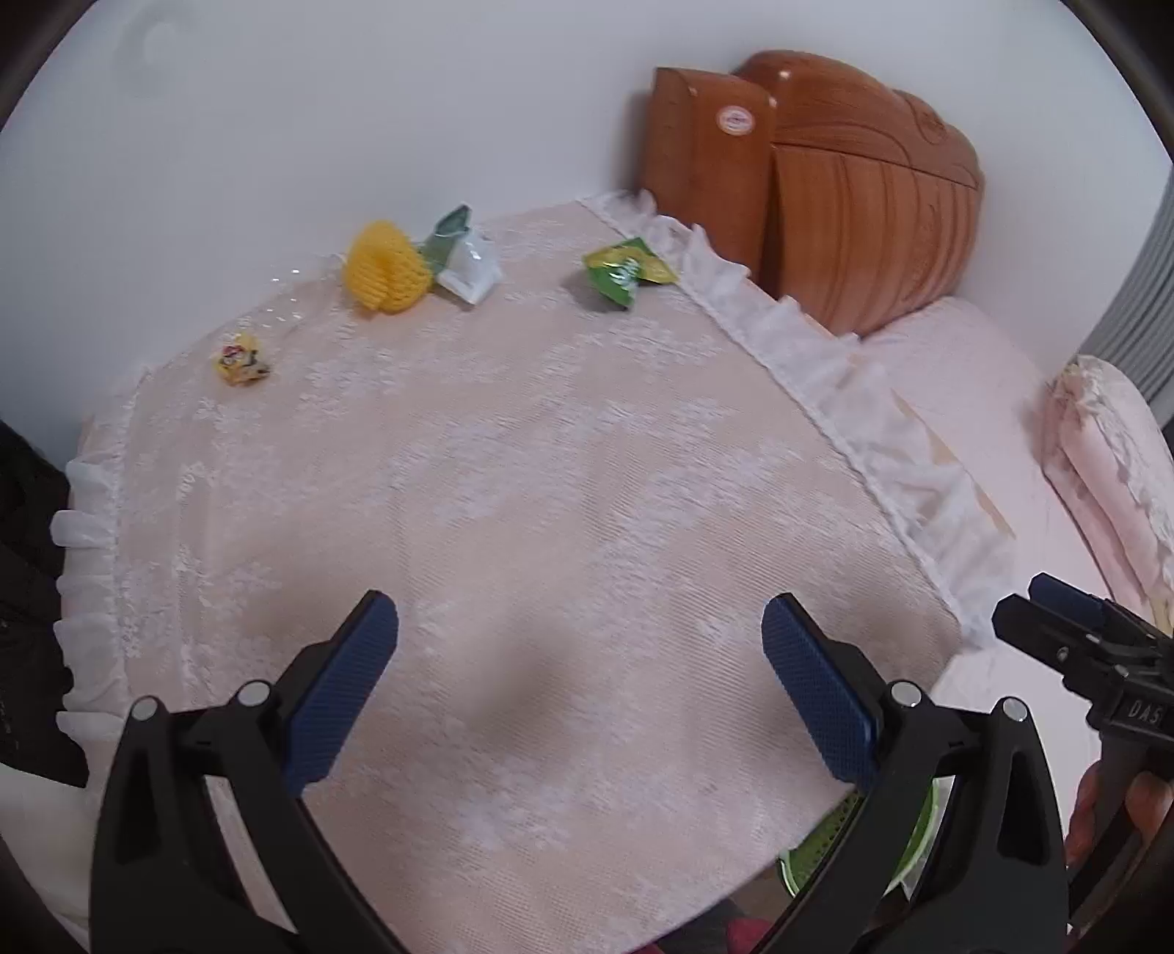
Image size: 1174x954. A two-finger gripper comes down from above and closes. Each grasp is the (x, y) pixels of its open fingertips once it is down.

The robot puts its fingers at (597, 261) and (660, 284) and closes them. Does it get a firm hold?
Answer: Yes

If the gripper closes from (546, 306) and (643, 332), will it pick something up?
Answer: No

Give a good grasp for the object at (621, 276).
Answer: [[570, 269], [657, 300]]

